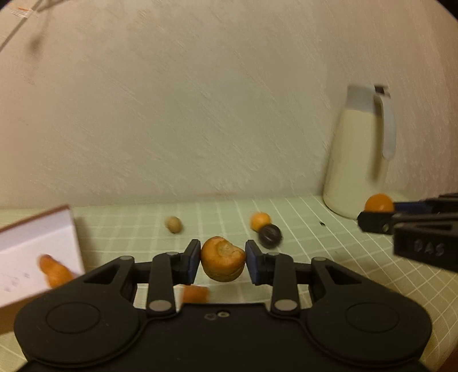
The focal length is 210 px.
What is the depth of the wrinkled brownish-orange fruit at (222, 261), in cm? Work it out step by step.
Physical size ~ 3.0 cm
Opposite edges: (201, 248), (241, 273)
Apparent size = sqrt((241 - 201)**2 + (273 - 248)**2) = 47 px
Depth = focal length * physical size / apparent size = 210 * 3.0 / 47 = 13.4 cm
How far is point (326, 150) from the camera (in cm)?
45.1
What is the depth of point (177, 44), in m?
0.316
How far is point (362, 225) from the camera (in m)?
0.163
